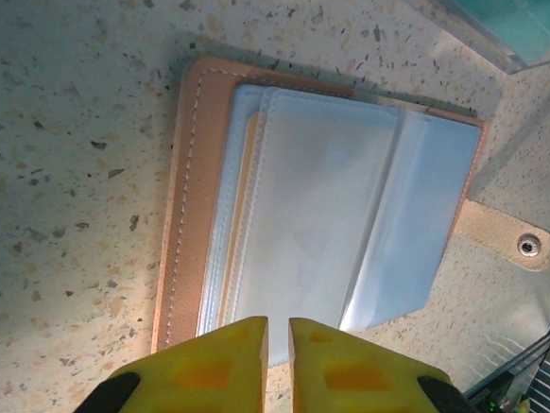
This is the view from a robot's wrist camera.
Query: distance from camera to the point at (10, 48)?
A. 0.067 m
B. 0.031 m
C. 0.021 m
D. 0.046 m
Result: A.
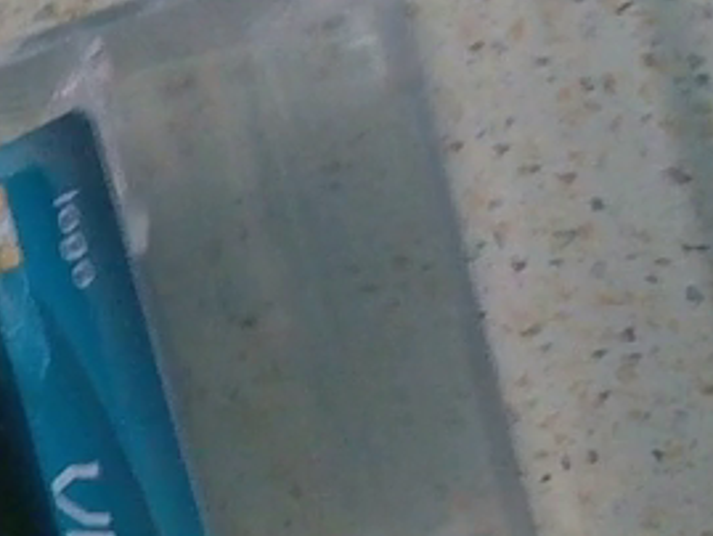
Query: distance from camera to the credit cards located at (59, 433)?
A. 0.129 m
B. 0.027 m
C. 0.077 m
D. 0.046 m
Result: A.
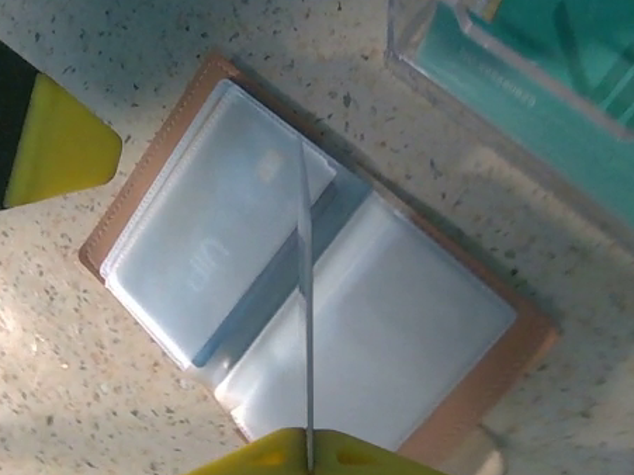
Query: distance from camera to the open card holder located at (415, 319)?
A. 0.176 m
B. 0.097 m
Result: A.
